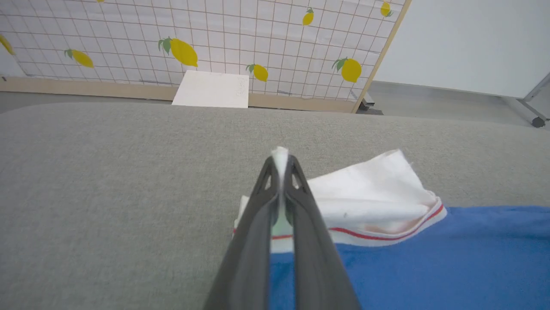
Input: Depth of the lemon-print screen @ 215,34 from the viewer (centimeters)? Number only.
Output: 65.1
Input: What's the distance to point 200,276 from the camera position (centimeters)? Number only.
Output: 14.6
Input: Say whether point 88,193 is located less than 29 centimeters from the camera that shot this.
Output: yes
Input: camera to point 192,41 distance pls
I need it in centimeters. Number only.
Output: 65.9
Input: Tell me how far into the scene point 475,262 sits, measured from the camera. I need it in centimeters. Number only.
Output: 17.7
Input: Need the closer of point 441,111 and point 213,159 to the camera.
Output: point 213,159
